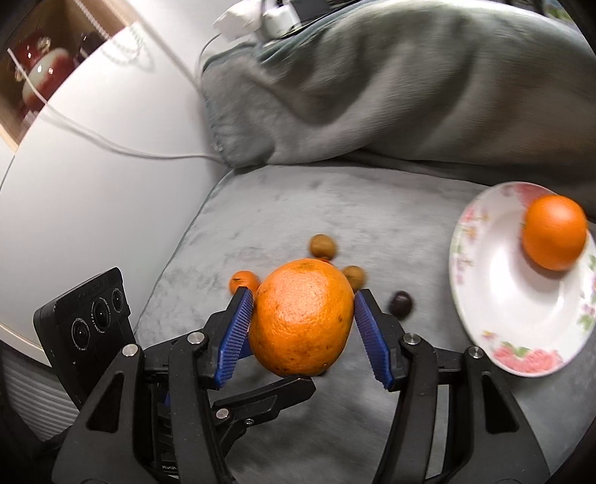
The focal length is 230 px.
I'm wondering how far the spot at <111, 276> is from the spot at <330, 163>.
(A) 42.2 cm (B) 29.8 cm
B
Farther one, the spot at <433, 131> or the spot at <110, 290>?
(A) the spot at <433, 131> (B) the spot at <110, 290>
A
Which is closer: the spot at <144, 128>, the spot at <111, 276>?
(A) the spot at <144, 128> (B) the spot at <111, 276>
B
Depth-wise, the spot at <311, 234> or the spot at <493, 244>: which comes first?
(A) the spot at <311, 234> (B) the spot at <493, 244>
B
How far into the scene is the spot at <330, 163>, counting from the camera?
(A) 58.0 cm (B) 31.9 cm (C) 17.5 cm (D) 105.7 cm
B
